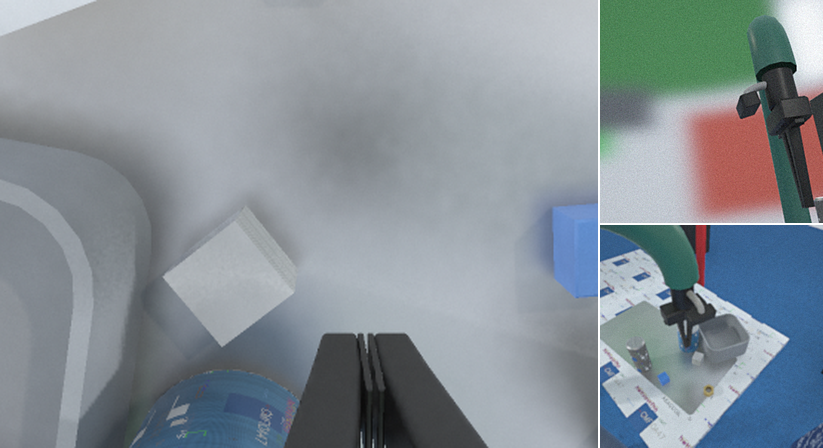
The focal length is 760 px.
**Question:** Camera distance of the point at 354,232 in m? Round it.
**Answer:** That's 0.29 meters.

**Question:** What depth would a depth sensor at the camera report for the point at 18,87 in m? Round it.
**Answer:** Close to 0.28 meters.

**Question:** How far off is the cube near 233,277 from whoever took this picture in m? Round it.
**Answer:** I'd estimate 0.26 meters.

**Question:** What depth would a depth sensor at the camera report for the point at 254,138 in m? Round it.
**Answer:** Around 0.28 meters.

**Question:** Roughly how far is the cube near 233,277 from the point at 198,192 in the actual scene in m? Round it.
**Answer:** Just about 0.04 meters.

**Question:** At what distance from the camera does the point at 23,334 appear in m? Round it.
**Answer:** Close to 0.30 meters.

**Question:** How far is the point at 18,87 away from the point at 23,334 in m? Round it.
**Answer:** It comes to 0.10 meters.

**Question:** Does the gap between the lens and the point at 198,192 exceed 0.16 meters? Write 1 for yes and 0 for no.
**Answer:** 1

